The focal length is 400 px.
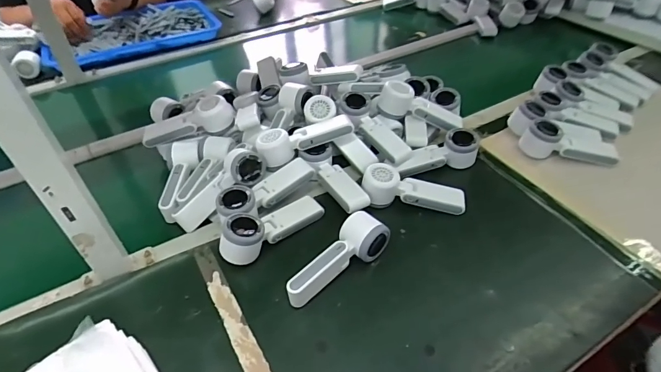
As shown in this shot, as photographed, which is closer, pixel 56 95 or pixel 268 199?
pixel 268 199

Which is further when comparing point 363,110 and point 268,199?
point 363,110

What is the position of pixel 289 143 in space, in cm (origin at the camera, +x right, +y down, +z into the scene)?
(-6.9, -7.1, 67.4)

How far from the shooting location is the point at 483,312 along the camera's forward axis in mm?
510

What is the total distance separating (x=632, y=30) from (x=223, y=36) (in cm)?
110.6

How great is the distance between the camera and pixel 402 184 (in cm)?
64.8

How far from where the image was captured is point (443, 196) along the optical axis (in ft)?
2.12

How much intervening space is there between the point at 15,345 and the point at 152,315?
0.507ft

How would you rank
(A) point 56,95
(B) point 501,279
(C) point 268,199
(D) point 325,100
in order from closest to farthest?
(B) point 501,279 → (C) point 268,199 → (D) point 325,100 → (A) point 56,95

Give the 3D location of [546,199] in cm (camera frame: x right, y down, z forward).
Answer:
(35.8, 2.3, 66.5)

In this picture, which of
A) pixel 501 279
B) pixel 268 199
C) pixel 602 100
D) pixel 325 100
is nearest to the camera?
pixel 501 279

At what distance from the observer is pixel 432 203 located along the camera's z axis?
2.113 feet

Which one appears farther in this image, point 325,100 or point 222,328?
point 325,100

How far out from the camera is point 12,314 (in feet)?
1.75

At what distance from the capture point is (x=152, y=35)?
1.12 metres

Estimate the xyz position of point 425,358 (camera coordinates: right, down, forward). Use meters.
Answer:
(0.114, 0.208, 0.486)

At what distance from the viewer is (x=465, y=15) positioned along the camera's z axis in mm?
1192

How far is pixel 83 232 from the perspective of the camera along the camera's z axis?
494 mm

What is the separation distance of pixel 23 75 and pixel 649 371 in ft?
4.74

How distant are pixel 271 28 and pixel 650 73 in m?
1.01

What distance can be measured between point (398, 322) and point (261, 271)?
0.20m

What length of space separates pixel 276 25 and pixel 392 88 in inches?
26.61

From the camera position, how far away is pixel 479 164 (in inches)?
28.59
